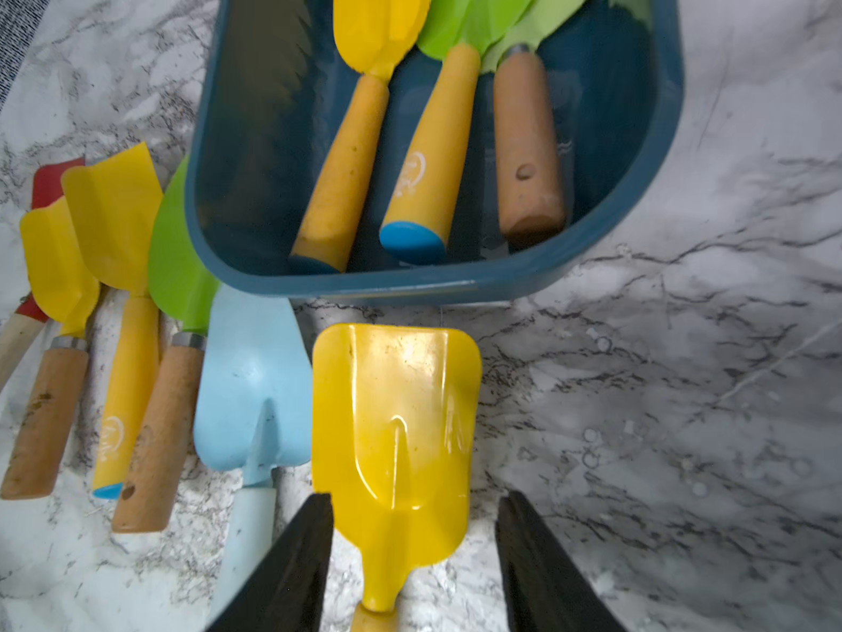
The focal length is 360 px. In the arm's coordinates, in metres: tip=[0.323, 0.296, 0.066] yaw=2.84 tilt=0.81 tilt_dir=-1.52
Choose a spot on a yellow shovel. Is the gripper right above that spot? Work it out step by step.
Yellow shovel: pixel (396, 380)
Going straight down, the gripper lands at: (453, 491)
Gap right in the picture ≈ -0.019 m
Gap up in the picture ≈ 0.037 m
Picture right, in the arm's axes = (cos(yaw), sin(yaw)) = (cos(2.84), sin(2.84)) = (-0.955, 0.297)
Picture up, in the arm's axes = (-sin(yaw), cos(yaw)) = (-0.297, -0.955)
Move = gap right × picture right + gap up × picture up = -0.019 × (-0.955, 0.297) + 0.037 × (-0.297, -0.955) = (0.007, -0.041) m
Target = tip + move = (0.323, 0.296) + (0.007, -0.041) = (0.330, 0.255) m
Length of the move = √(0.007² + (-0.041)²) = 0.042 m
Lined up (within 0.02 m)? 0.042 ≥ 0.02, so no
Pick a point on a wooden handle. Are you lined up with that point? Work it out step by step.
Wooden handle: pixel (532, 210)
Going straight down, the gripper lands at: (453, 491)
Gap right in the picture ≈ 0.035 m
Gap up in the picture ≈ 0.088 m
Picture right, in the arm's axes = (cos(yaw), sin(yaw)) = (cos(2.84), sin(2.84)) = (-0.955, 0.297)
Picture up, in the arm's axes = (-sin(yaw), cos(yaw)) = (-0.297, -0.955)
Move = gap right × picture right + gap up × picture up = 0.035 × (-0.955, 0.297) + 0.088 × (-0.297, -0.955) = (-0.060, -0.074) m
Target = tip + move = (0.323, 0.296) + (-0.060, -0.074) = (0.263, 0.222) m
Length of the move = √((-0.060)² + (-0.074)²) = 0.095 m
Lined up (within 0.02 m)? 0.095 ≥ 0.02, so no
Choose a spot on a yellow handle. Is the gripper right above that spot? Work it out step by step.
Yellow handle: pixel (328, 228)
Going straight down, the gripper lands at: (453, 491)
Gap right in the picture ≈ -0.050 m
Gap up in the picture ≈ 0.100 m
Picture right, in the arm's axes = (cos(yaw), sin(yaw)) = (cos(2.84), sin(2.84)) = (-0.955, 0.297)
Picture up, in the arm's axes = (-sin(yaw), cos(yaw)) = (-0.297, -0.955)
Move = gap right × picture right + gap up × picture up = -0.050 × (-0.955, 0.297) + 0.100 × (-0.297, -0.955) = (0.018, -0.110) m
Target = tip + move = (0.323, 0.296) + (0.018, -0.110) = (0.341, 0.186) m
Length of the move = √(0.018² + (-0.110)²) = 0.111 m
Lined up (within 0.02 m)? 0.111 ≥ 0.02, so no
